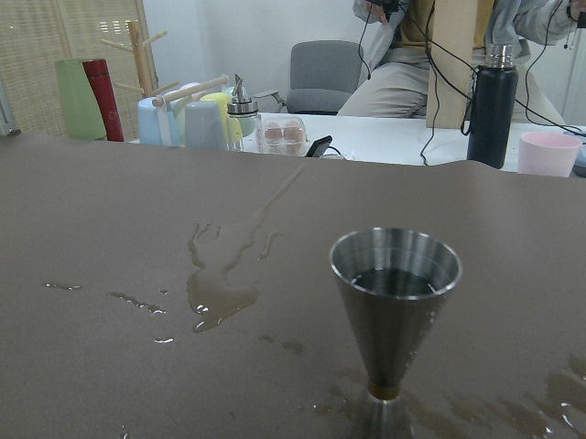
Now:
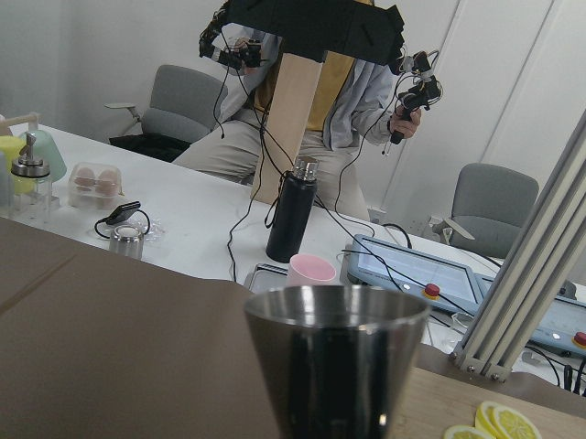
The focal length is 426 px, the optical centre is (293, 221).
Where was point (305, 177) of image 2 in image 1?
[503, 64]
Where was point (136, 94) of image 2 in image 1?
[277, 80]
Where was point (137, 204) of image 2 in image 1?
[329, 138]
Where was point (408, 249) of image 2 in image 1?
out of view
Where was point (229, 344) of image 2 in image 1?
[494, 206]
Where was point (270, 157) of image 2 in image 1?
[443, 75]
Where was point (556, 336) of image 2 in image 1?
out of view
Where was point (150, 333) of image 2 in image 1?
[408, 205]
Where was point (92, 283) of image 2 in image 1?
[332, 179]
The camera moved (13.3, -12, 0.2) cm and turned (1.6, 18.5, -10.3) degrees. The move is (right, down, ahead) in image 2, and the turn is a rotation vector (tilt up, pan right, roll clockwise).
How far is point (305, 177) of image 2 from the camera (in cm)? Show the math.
Same point in image 1: (503, 64)
Lens distortion: small
With the camera's turn undone = (503, 64) rotated by (-1.6, -18.5, 10.3) degrees = (371, 117)
Disparity in x = 371 - 305 = 66 px
Pixels from centre = 371 - 293 = 78 px
Depth = (focal length · move right - pixels from centre · move ahead) / disparity = (426 · 13.3 - 78 · 0.2) / 66 = (5665.8 - 15.6) / 66 = 5650.2 / 66 = 85.6 cm
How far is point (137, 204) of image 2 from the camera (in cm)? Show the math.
Same point in image 1: (329, 138)
Lens distortion: small
With the camera's turn undone = (329, 138) rotated by (-1.6, -18.5, 10.3) degrees = (204, 144)
Disparity in x = 204 - 137 = 67 px
Pixels from centre = 204 - 293 = -89 px
Depth = (focal length · move right - pixels from centre · move ahead) / disparity = (426 · 13.3 - (-89) · 0.2) / 67 = (5665.8 - (-17.8)) / 67 = 5683.6 / 67 = 84.8 cm
